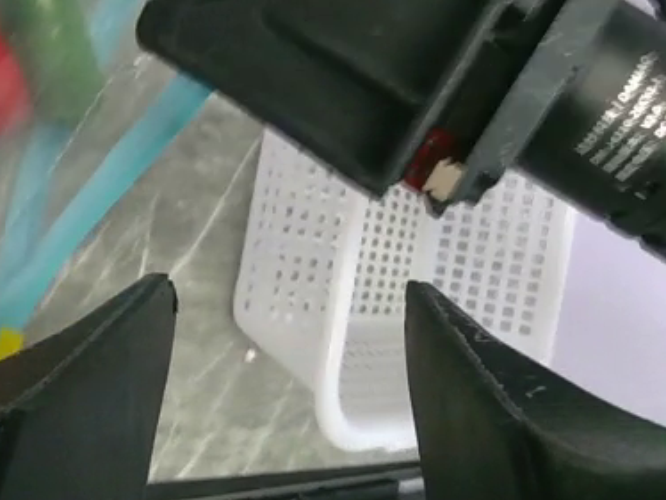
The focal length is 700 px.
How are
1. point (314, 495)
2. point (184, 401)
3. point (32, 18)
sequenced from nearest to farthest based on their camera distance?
1. point (32, 18)
2. point (184, 401)
3. point (314, 495)

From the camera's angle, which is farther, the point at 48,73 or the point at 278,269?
the point at 278,269

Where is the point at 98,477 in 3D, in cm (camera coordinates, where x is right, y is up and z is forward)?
(-3.4, -3.3, 10.1)

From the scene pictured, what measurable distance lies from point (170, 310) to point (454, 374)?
67 mm

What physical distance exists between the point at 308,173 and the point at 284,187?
25 millimetres

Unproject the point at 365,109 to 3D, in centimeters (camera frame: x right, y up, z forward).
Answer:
(0.8, 3.5, 17.1)

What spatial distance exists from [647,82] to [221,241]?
0.847 ft

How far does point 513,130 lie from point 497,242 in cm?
35.8

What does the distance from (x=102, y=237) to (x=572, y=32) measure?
23.9cm

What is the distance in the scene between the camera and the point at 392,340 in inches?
19.51

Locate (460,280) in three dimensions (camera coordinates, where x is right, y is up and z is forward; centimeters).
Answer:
(9.5, -2.2, 52.7)

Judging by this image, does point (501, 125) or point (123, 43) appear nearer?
point (501, 125)

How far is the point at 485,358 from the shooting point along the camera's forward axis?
3.95 inches

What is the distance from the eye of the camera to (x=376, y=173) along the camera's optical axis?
0.17m

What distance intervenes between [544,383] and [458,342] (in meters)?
0.02

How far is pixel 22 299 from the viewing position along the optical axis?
0.24 meters

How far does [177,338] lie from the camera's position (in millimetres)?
372

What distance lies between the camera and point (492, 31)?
0.16 metres

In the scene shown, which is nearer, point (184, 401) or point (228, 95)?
point (228, 95)

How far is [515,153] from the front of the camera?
16.9 cm

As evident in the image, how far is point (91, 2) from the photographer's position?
0.993 feet

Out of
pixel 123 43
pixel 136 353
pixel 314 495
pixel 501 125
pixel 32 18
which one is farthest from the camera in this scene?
pixel 314 495

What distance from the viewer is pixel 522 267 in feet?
1.66
